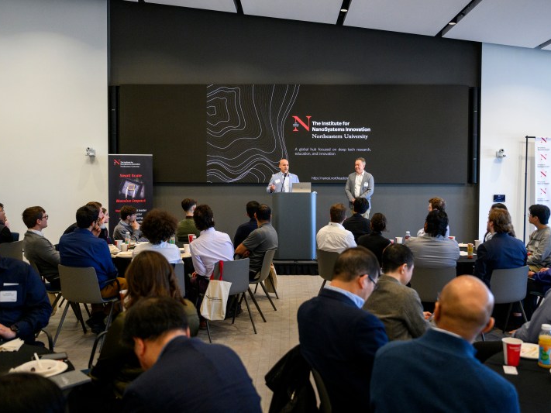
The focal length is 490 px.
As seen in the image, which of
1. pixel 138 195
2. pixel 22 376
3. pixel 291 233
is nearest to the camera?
pixel 22 376

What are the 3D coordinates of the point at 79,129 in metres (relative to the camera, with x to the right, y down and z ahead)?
(-3.61, -1.41, 9.12)

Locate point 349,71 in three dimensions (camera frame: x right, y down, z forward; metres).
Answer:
(1.38, -2.52, 9.16)

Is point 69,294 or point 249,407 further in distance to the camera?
point 69,294

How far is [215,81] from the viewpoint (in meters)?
9.23

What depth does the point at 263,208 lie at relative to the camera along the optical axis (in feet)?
18.4

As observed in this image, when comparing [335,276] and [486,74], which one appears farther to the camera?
[486,74]

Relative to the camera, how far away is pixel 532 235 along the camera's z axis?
5346 millimetres

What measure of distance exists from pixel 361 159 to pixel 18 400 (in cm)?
746

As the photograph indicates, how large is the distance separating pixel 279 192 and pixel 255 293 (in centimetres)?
162

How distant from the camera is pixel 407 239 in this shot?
5273mm

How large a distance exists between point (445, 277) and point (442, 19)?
5.48 meters

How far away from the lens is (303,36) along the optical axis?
915 centimetres

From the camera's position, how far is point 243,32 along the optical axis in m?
9.18

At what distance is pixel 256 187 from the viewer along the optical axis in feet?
30.2

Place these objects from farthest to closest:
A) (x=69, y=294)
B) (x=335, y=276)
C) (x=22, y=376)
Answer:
(x=69, y=294), (x=335, y=276), (x=22, y=376)

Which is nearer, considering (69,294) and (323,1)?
(69,294)

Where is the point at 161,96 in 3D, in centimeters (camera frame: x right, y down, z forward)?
(-211, -204, 914)

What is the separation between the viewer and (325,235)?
549 centimetres

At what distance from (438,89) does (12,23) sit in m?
7.81

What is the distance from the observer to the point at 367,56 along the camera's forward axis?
30.0 ft

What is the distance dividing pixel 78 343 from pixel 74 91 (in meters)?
5.90

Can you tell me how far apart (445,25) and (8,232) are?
24.2ft
